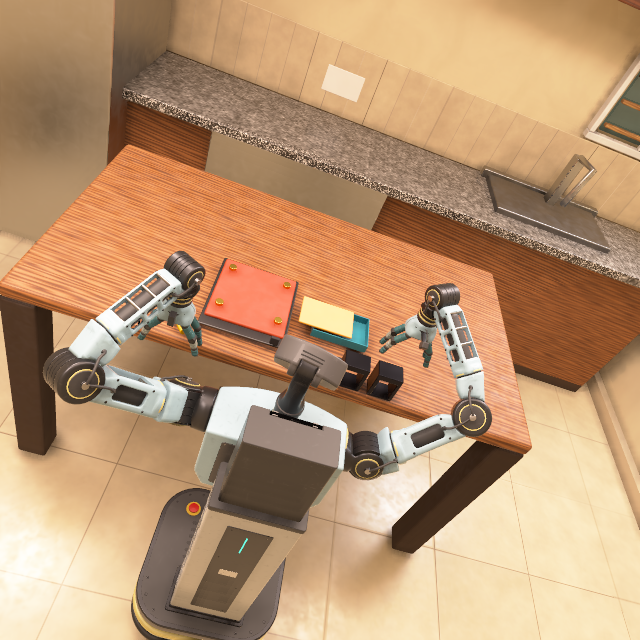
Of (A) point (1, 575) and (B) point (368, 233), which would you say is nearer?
(A) point (1, 575)

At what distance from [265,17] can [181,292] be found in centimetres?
195.9

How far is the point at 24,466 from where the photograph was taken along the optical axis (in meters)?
1.881

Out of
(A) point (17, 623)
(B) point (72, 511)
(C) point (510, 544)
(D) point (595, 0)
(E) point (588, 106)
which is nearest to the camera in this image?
(A) point (17, 623)

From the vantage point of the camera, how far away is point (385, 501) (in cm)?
226.7

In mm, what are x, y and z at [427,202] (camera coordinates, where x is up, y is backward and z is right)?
(549, -2412, 502)

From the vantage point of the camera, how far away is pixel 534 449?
9.148 feet

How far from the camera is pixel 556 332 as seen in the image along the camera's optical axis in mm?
2941

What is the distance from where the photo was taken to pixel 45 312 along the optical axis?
148.4 cm

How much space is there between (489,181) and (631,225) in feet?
3.125

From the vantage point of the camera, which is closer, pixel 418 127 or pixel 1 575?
pixel 1 575

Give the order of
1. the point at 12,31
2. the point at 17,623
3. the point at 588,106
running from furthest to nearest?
the point at 588,106 > the point at 12,31 > the point at 17,623

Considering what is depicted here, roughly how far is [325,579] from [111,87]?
2.112 meters

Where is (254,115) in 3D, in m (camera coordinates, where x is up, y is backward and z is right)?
(0.965, -2.435, -0.309)

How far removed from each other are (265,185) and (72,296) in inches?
49.53

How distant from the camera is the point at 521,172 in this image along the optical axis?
9.363 feet

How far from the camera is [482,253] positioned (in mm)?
2645

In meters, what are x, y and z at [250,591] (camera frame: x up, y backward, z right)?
(-0.714, -1.357, -0.183)

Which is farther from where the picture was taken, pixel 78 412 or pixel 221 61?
pixel 221 61

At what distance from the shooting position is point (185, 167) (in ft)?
6.650

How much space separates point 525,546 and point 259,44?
2.703 metres

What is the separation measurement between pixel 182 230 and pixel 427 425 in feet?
3.436

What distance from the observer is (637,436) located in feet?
9.491
